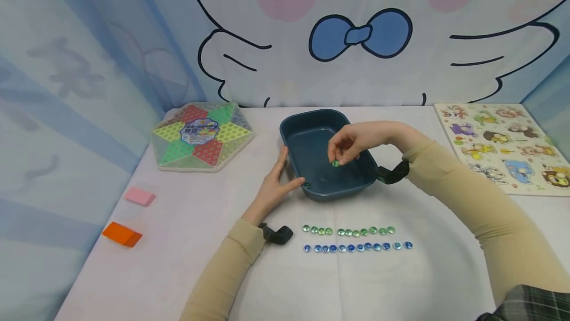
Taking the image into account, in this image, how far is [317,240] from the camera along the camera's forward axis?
41.6 cm

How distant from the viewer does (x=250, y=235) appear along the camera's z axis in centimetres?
37.3

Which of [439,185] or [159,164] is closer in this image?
[439,185]

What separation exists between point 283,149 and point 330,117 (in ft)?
0.510

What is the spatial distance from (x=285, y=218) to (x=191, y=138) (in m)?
0.337

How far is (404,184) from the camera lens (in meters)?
0.471

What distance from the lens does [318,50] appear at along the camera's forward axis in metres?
0.483

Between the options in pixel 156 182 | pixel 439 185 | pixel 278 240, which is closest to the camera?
pixel 439 185

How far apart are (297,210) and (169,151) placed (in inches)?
14.32

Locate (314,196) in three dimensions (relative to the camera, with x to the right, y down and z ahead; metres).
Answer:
(0.067, 0.083, 0.467)

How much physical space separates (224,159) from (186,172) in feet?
0.314

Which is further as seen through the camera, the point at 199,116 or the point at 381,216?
the point at 199,116

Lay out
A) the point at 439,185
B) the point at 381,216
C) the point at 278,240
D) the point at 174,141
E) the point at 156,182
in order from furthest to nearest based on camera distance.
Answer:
the point at 174,141, the point at 156,182, the point at 381,216, the point at 278,240, the point at 439,185

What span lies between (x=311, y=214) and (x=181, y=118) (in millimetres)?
467

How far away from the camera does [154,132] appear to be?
59.2 cm

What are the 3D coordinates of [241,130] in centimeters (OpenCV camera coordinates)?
(-11.3, -9.3, 58.1)

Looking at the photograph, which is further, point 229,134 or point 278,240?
point 229,134

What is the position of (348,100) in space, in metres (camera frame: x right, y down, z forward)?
(0.185, -0.193, 0.614)

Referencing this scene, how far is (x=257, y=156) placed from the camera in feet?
1.790

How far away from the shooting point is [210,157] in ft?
1.759

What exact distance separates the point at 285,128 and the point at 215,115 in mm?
233

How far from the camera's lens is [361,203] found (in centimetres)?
46.0

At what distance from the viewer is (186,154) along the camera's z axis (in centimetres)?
54.4
